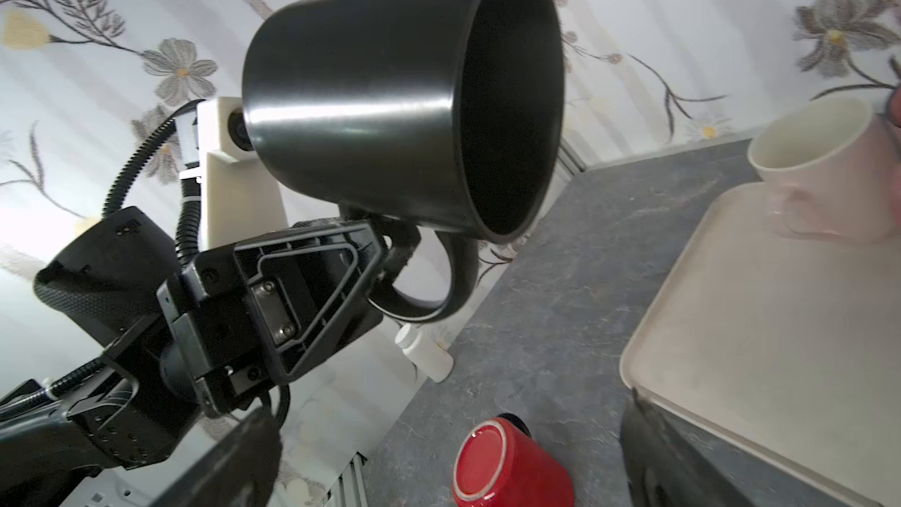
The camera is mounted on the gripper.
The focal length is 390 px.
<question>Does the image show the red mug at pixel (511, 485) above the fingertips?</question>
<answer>no</answer>
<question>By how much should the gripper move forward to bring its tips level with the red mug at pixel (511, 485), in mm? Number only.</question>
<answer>137</answer>
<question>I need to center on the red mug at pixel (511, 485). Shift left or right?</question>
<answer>right</answer>
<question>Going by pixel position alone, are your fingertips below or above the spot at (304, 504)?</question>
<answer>above</answer>
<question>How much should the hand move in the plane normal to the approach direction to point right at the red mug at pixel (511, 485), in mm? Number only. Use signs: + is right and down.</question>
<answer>(57, 267)</answer>
